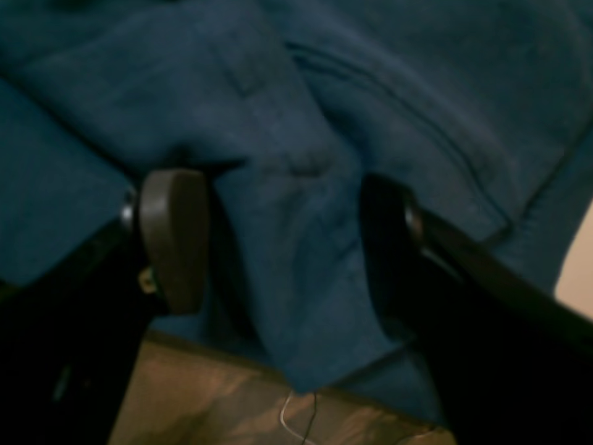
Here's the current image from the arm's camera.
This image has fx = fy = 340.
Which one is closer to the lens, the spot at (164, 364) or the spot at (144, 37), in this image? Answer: The spot at (144, 37)
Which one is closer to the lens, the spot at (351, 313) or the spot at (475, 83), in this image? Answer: The spot at (351, 313)
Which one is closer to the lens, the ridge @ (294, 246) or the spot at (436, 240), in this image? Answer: The spot at (436, 240)
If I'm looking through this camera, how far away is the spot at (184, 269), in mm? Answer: 79 mm
